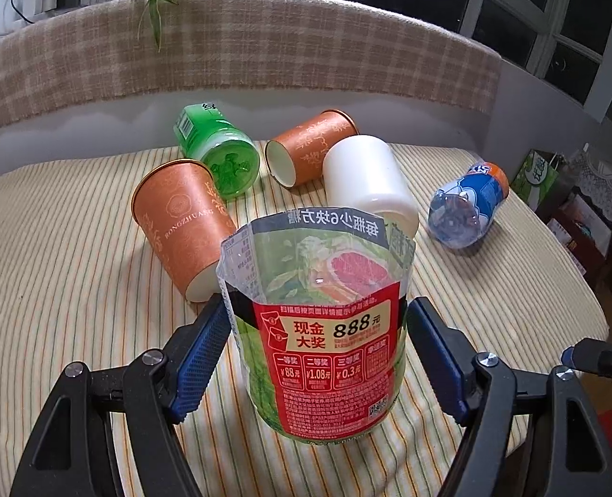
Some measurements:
distance from the point at (179,225) to the point at (226,42)? Answer in a sentence. -> The real-world distance between the point at (179,225) and the point at (226,42) is approximately 26 centimetres.
If I'm looking through this camera, how far away is the point at (535,234)? Answer in a sentence. -> The point at (535,234) lies at roughly 32 centimetres from the camera.
the depth at the point at (226,42)? Answer in a sentence. -> Seen from the camera, the point at (226,42) lies at a depth of 28 centimetres.
what is distance of the grapefruit-label cup at (321,327) to the camera
Answer in a sentence. -> By my estimate, the grapefruit-label cup at (321,327) is 8 centimetres from the camera.
What's the distance to the point at (448,358) from the camera position? Answer in a sentence. -> Seen from the camera, the point at (448,358) lies at a depth of 8 centimetres.
please estimate depth for the point at (179,225)
Answer in a sentence. -> The range from the camera to the point at (179,225) is 17 centimetres.
